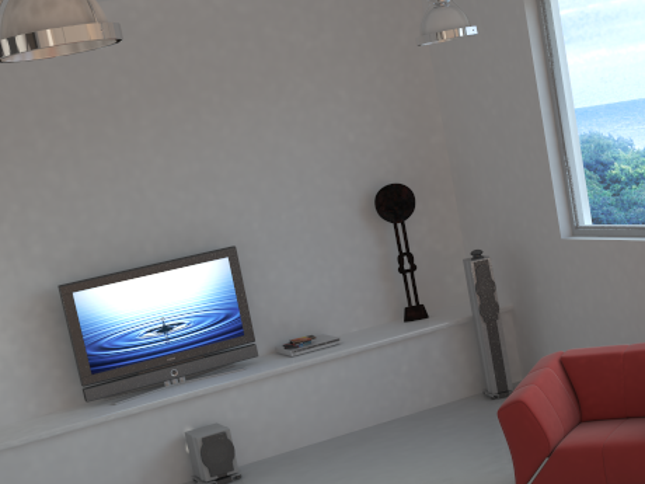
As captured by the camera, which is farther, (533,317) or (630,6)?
(533,317)

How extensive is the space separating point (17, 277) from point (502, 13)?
4045 millimetres

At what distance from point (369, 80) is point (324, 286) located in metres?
1.71

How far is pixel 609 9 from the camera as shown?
27.5 ft

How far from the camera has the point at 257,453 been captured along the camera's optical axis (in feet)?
30.3

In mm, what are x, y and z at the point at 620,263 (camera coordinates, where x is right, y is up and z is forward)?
(2075, -145, 8588)

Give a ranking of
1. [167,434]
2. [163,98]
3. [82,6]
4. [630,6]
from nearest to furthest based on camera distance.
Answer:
[82,6], [630,6], [167,434], [163,98]

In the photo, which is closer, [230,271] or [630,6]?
[630,6]

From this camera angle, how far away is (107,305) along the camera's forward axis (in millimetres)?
9152

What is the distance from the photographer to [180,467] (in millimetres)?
9004

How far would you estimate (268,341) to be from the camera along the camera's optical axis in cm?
990

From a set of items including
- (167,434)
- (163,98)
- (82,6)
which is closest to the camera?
(82,6)

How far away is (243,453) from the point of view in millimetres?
9199

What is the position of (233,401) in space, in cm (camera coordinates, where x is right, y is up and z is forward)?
(-66, -118, 917)

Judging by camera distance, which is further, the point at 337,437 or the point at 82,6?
the point at 337,437

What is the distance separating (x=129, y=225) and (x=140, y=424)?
60.7 inches

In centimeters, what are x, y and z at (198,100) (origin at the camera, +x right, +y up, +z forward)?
(-94, 107, 967)

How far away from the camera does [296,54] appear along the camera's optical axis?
393 inches

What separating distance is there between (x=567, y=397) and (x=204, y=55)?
411cm

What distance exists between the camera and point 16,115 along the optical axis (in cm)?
914

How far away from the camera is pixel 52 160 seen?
924 cm

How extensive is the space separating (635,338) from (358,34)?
11.2ft

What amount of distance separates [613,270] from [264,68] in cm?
317
